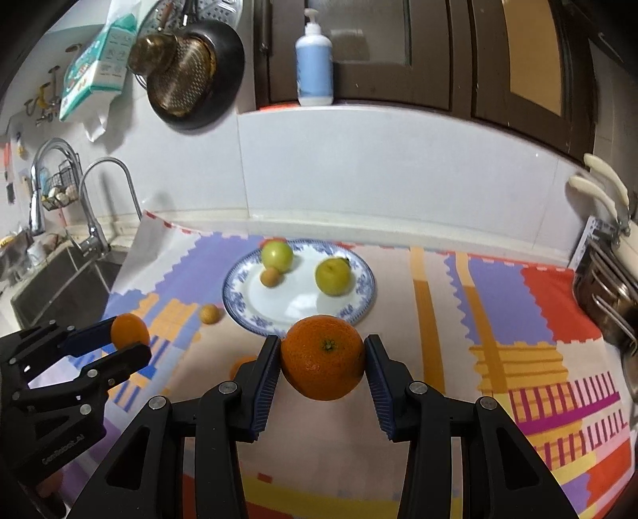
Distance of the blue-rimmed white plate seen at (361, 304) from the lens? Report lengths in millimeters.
313 millimeters

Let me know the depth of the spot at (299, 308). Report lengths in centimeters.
32.2 centimeters

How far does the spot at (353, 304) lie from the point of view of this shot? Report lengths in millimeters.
316 millimeters

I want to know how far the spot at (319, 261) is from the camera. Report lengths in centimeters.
40.4 centimeters

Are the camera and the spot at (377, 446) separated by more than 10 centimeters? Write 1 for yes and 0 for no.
1

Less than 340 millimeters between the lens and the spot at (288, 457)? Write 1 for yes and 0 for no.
1

